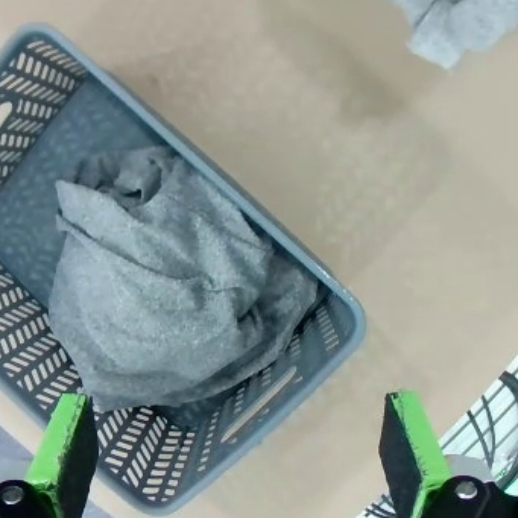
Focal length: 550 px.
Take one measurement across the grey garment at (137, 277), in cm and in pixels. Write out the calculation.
Physical size ≈ 20.3 cm
Edges: (60, 206), (245, 378)
Size in pixels = √((245 - 60)² + (378 - 206)²) = 253 px
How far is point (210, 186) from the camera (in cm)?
39.1
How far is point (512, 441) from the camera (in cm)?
58.2
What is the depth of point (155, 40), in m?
0.45
